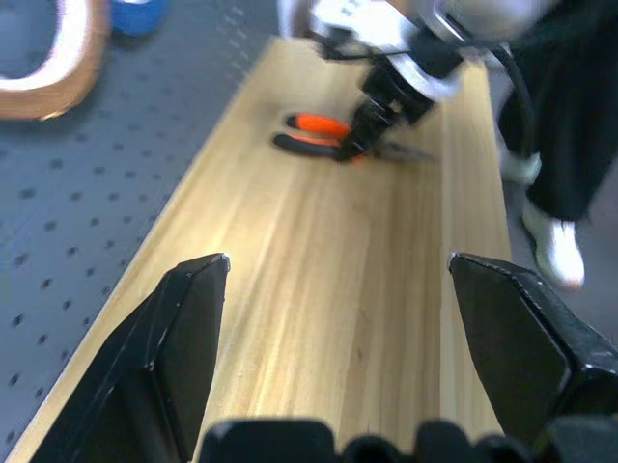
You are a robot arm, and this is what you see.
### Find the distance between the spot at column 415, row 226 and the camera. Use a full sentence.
Measured from the camera, the spot at column 415, row 226 is 31.8 cm away.

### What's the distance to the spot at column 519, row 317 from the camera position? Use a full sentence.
The spot at column 519, row 317 appears at a camera distance of 7.3 cm.

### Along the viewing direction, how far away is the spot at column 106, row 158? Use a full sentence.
From the lens, the spot at column 106, row 158 is about 24.2 cm away.

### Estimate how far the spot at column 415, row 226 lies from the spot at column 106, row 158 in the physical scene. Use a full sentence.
As the crow flies, the spot at column 106, row 158 to the spot at column 415, row 226 is 23.5 cm.

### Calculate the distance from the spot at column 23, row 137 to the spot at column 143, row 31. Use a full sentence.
In the real scene, the spot at column 23, row 137 and the spot at column 143, row 31 are separated by 11.8 cm, point to point.

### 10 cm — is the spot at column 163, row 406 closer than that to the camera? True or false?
true

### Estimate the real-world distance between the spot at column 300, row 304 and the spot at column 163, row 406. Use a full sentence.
The actual distance between the spot at column 300, row 304 and the spot at column 163, row 406 is close to 20.9 cm.

